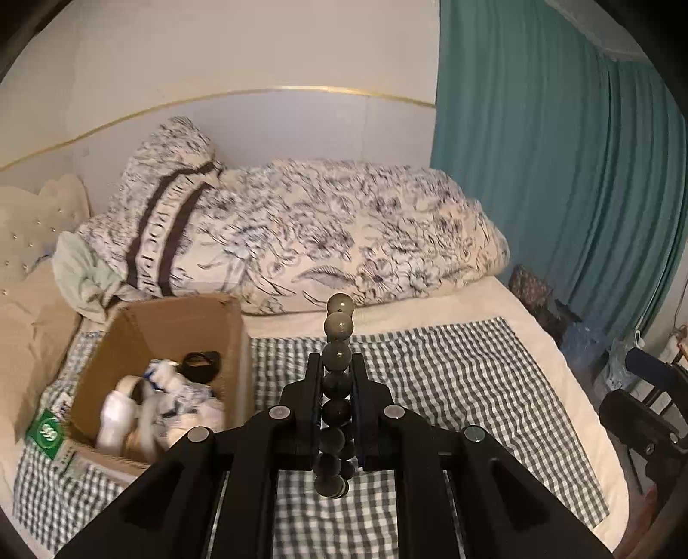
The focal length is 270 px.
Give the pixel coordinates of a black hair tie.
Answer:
(201, 360)

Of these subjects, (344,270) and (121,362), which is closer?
(121,362)

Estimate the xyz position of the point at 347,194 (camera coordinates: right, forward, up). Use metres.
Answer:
(0.038, 0.721, 0.288)

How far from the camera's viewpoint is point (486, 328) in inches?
21.25

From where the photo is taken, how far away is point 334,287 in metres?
0.563

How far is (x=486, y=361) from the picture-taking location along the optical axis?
18.16 inches

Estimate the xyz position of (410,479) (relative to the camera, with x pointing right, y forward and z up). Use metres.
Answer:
(0.019, 0.052, -0.046)

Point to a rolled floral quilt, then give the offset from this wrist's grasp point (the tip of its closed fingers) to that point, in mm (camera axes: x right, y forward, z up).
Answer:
[323, 232], offset (-23, 446, 174)

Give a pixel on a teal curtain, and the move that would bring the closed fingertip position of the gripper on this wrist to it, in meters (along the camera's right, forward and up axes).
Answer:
[538, 150], offset (1.256, 0.949, 0.925)

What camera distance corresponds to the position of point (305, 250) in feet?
1.806

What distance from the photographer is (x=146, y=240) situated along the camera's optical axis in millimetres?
455

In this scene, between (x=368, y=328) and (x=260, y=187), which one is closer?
(x=368, y=328)

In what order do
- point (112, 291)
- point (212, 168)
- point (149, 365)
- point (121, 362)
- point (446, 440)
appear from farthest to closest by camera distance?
1. point (212, 168)
2. point (112, 291)
3. point (149, 365)
4. point (121, 362)
5. point (446, 440)

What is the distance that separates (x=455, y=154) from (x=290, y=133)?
836mm

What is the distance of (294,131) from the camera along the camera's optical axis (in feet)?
3.311

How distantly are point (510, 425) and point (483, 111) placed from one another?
1439mm

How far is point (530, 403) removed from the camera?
37.4cm

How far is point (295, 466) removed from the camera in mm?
66

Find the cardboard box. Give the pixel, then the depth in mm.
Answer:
[168,318], 380 mm

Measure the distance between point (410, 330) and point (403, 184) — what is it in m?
0.484

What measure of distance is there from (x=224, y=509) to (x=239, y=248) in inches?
20.55
